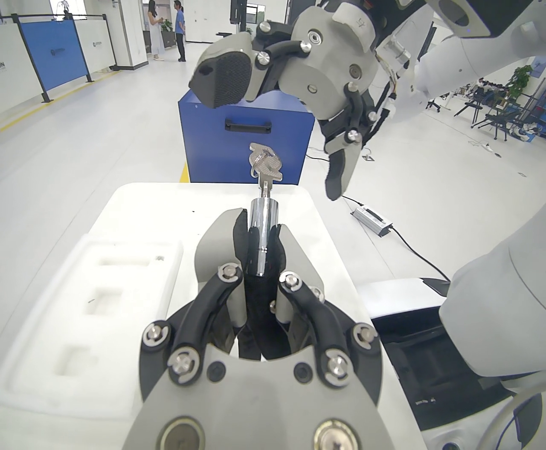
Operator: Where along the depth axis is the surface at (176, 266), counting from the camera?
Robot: ~0.410 meters
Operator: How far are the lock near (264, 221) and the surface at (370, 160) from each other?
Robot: ~2.721 meters
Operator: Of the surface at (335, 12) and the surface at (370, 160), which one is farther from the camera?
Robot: the surface at (370, 160)
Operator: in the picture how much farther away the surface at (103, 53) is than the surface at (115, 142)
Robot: ~2.027 meters
